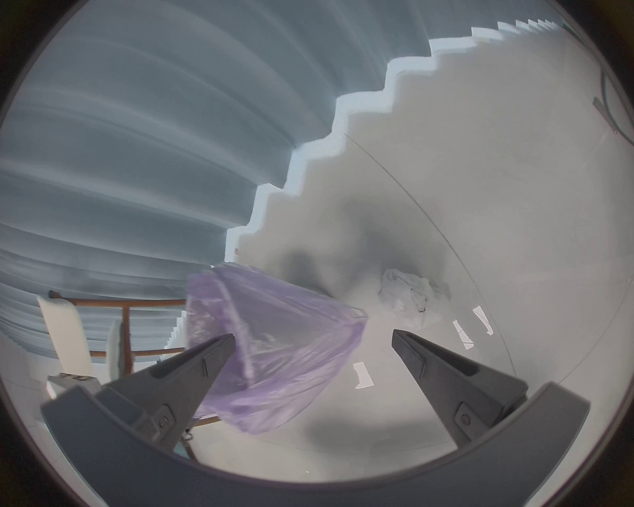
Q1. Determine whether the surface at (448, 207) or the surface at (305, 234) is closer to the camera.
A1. The surface at (448, 207).

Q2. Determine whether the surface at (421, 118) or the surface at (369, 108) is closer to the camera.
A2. The surface at (421, 118).

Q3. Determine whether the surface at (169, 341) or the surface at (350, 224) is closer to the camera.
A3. The surface at (350, 224).

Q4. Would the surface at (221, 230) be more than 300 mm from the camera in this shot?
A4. Yes.

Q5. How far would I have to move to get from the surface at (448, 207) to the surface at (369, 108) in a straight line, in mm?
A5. ~302 mm.

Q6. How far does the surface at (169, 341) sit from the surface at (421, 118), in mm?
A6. ~2225 mm.

